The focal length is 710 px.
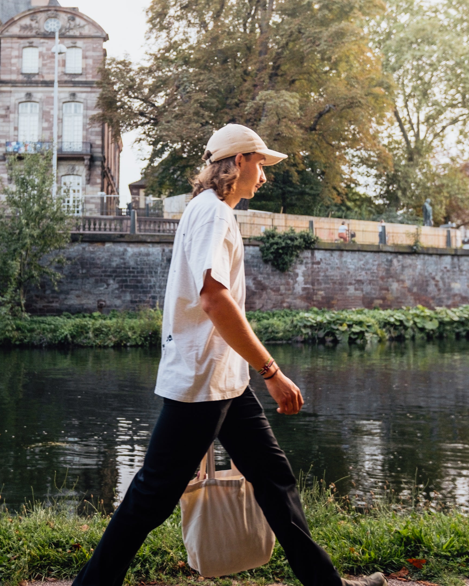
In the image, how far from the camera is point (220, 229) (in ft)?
8.35

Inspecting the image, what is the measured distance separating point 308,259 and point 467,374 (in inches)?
574

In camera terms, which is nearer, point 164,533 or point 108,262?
point 164,533

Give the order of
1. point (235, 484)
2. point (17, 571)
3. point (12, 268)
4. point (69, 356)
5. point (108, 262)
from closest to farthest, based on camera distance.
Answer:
point (235, 484), point (17, 571), point (69, 356), point (12, 268), point (108, 262)

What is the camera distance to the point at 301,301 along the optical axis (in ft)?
96.1

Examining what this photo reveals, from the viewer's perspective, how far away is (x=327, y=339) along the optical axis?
2445 cm

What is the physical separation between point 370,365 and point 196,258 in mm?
15311

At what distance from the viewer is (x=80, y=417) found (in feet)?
33.7

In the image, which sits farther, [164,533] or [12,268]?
[12,268]

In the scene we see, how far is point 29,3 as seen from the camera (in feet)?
136

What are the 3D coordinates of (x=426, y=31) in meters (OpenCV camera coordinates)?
(9.66, -13.17, 35.34)

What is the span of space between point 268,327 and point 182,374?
69.2ft

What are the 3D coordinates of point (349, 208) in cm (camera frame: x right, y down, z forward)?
(583, -430, 3601)

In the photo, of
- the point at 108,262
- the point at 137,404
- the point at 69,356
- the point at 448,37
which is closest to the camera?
the point at 137,404

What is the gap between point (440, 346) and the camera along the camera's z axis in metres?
23.0

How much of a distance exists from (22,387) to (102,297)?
14.2 meters

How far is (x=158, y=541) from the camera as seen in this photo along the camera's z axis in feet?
11.8

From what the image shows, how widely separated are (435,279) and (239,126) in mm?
31074

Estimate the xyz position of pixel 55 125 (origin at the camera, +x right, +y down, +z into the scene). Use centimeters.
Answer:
(-823, -769, 3223)

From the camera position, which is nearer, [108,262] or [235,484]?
[235,484]

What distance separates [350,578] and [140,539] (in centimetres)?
101

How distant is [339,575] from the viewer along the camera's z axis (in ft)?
8.94

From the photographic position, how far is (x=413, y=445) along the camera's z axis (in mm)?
8481
